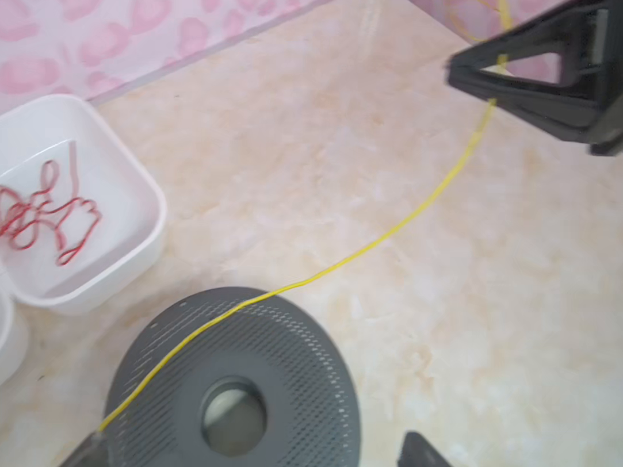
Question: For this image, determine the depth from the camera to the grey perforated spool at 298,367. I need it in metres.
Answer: Its depth is about 0.321 m.

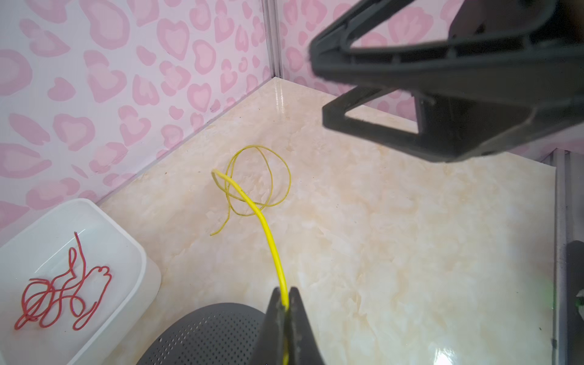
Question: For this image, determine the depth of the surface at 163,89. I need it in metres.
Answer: Its depth is about 0.476 m.

